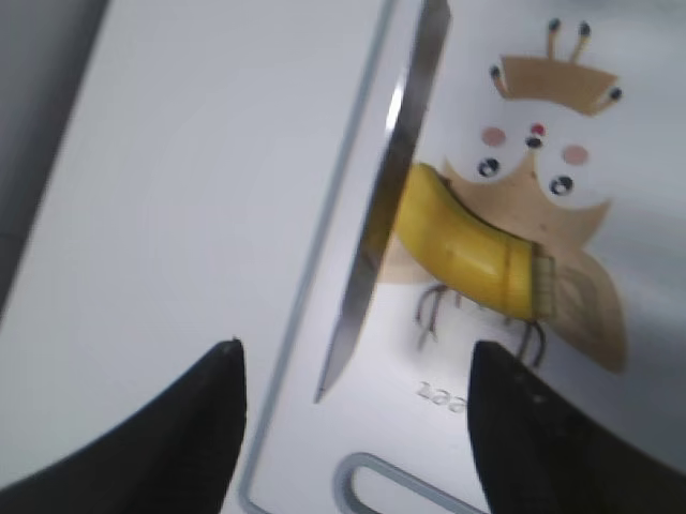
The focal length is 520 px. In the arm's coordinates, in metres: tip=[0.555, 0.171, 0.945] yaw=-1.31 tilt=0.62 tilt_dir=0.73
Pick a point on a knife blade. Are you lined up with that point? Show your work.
Knife blade: at (399, 182)
Spot straight below the gripper: (448, 361)
Offset right in the image: about -0.019 m
Offset up in the image: about 0.091 m
Image right, in the arm's axes = (cos(yaw), sin(yaw)) = (cos(-1.31), sin(-1.31)) = (0.258, -0.966)
Image up, in the arm's axes = (-sin(yaw), cos(yaw)) = (0.966, 0.258)
Move = offset right * image right + offset up * image up = -0.019 * (0.258, -0.966) + 0.091 * (0.966, 0.258) = (0.083, 0.042) m
Target = tip + move = (0.555, 0.171) + (0.083, 0.042) = (0.638, 0.213) m
Distance to move = sqrt(0.083^2 + 0.042^2) = 0.093 m
Lined up (within 0.02 m)? 0.093 >= 0.02, so no
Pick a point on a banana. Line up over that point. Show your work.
Banana: at (467, 245)
Spot straight below the gripper: (448, 361)
Offset right in the image: about 0.015 m
Offset up in the image: about 0.054 m
Image right, in the arm's axes = (cos(yaw), sin(yaw)) = (cos(-1.31), sin(-1.31)) = (0.258, -0.966)
Image up, in the arm's axes = (-sin(yaw), cos(yaw)) = (0.966, 0.258)
Move = offset right * image right + offset up * image up = 0.015 * (0.258, -0.966) + 0.054 * (0.966, 0.258) = (0.056, -0.001) m
Target = tip + move = (0.555, 0.171) + (0.056, -0.001) = (0.611, 0.170) m
Distance to move = sqrt(0.056^2 + (-0.001)^2) = 0.056 m
Lined up before moving (within 0.02 m)? 0.056 >= 0.02, so no
